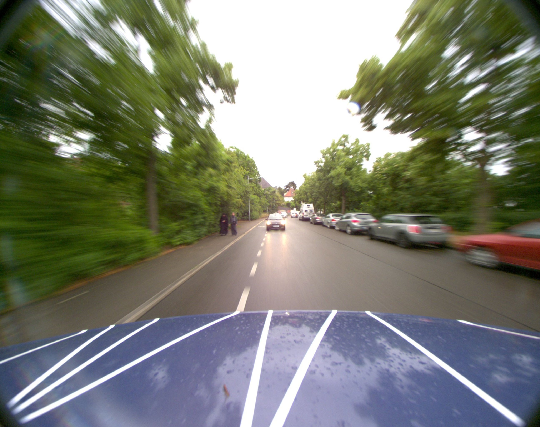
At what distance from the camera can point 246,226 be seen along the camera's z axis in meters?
22.4

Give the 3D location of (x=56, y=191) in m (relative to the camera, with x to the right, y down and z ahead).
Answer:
(-4.03, -0.45, 3.56)

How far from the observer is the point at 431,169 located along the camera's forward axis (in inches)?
349

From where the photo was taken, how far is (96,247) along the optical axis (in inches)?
162

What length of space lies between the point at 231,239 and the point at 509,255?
35.2ft

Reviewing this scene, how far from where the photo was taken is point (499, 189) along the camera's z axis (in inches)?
464

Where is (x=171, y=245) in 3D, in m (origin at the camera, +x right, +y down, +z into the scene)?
(-3.98, 1.19, 7.63)

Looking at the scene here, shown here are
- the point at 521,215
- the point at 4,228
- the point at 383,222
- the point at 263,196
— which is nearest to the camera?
the point at 4,228

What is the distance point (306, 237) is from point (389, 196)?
37.4ft

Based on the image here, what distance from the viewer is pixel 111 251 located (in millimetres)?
5120

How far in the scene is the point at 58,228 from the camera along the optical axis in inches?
169

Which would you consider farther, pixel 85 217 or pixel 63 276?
pixel 85 217

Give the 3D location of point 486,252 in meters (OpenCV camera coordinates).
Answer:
(5.54, 0.95, 4.88)

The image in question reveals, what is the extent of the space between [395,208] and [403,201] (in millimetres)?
2380

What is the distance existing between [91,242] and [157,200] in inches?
197

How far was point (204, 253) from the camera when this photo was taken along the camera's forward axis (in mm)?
7690

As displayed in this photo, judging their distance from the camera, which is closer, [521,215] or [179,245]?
[179,245]

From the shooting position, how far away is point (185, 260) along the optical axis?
657 cm

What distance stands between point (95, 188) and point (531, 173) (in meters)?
17.3

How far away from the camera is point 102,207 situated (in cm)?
450

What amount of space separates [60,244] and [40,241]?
1023mm

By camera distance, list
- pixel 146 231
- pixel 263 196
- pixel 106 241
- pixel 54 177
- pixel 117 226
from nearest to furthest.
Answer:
1. pixel 54 177
2. pixel 106 241
3. pixel 117 226
4. pixel 146 231
5. pixel 263 196

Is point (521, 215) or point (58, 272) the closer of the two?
point (58, 272)
